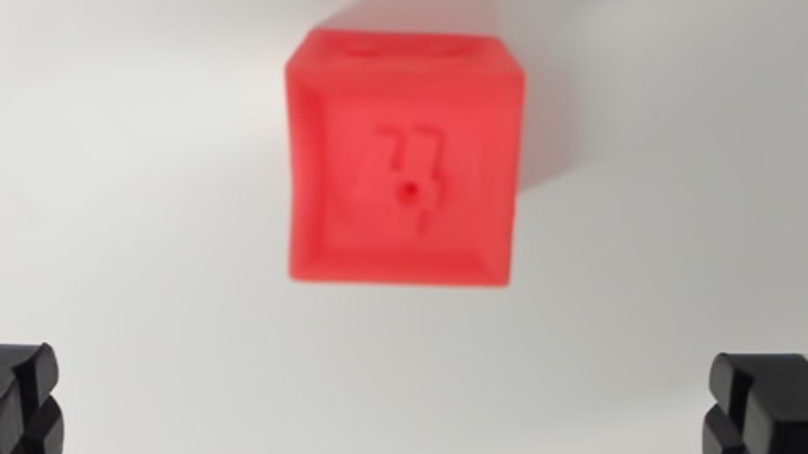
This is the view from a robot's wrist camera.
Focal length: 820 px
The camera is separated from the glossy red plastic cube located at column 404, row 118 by 18.8 centimetres.
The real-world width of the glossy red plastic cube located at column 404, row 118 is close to 5.2 centimetres.
